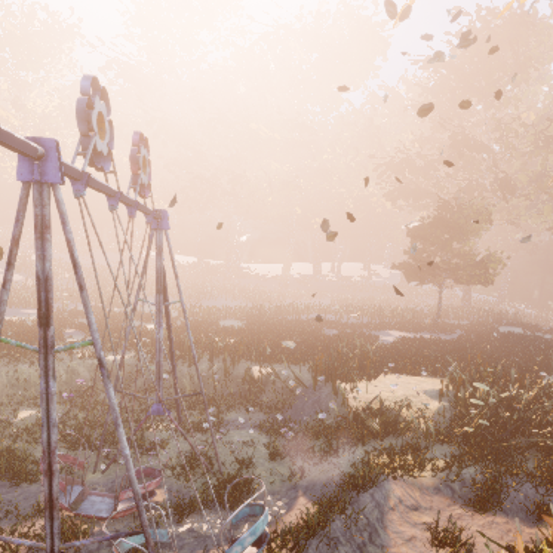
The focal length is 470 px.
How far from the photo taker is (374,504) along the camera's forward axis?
9.47 meters

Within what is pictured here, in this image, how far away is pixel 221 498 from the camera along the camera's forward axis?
970 cm

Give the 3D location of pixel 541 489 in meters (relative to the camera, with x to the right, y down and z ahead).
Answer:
(6.20, 4.99, 10.23)

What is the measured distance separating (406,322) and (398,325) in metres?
2.69

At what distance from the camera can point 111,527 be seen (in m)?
8.89

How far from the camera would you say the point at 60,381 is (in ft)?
58.5

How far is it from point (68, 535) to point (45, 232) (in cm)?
627

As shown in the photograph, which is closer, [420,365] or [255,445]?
[255,445]

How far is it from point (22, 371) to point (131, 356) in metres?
4.00

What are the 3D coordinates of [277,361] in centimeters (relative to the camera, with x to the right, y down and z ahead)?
(10, 364, 1954)

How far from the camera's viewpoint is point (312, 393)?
15645 millimetres

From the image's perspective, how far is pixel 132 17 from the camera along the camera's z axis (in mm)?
65101

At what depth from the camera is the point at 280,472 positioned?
11433 mm

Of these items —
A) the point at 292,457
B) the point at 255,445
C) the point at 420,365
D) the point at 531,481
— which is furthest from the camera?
the point at 420,365

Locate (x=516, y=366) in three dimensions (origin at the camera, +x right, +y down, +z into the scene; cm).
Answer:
(1018, 390, 1934)

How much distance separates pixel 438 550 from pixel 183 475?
19.8ft

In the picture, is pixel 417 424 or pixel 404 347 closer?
pixel 417 424

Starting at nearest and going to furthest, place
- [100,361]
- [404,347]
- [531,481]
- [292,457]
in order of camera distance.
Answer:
[100,361] < [531,481] < [292,457] < [404,347]

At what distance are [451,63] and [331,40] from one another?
24.3m

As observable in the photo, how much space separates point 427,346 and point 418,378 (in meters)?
6.43

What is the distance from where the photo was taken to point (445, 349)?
2393cm

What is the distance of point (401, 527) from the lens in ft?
30.4

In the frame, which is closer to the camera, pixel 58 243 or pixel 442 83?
pixel 442 83
